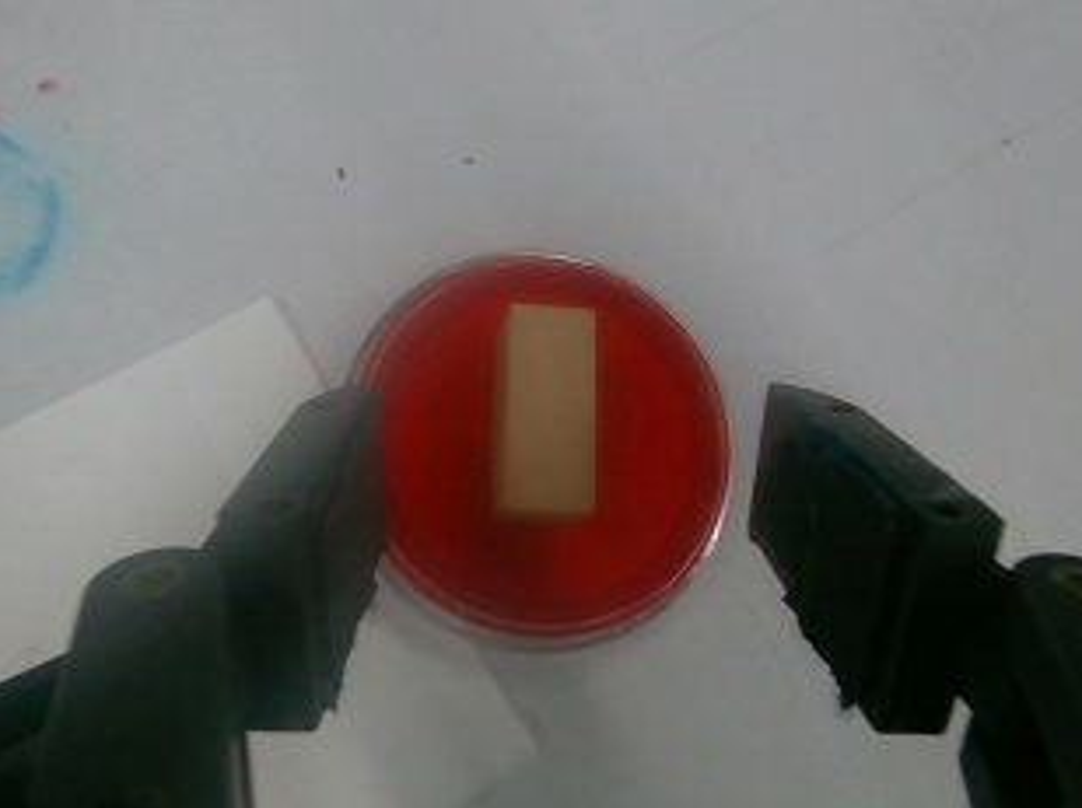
1. To pick up the small wooden block, how wide is it across in millimeters? A rough figure will do. Write numbers in words.
seventeen millimetres
2. What's the distance to the red ink dish at <541, 578> from the camera position in millimeters? A rough figure will do. Write numbers in words.
one hundred forty-four millimetres
3. Give me the range from the camera to the small wooden block. Report lengths in millimeters. A rough figure will do. Write numbers in words.
one hundred thirty millimetres
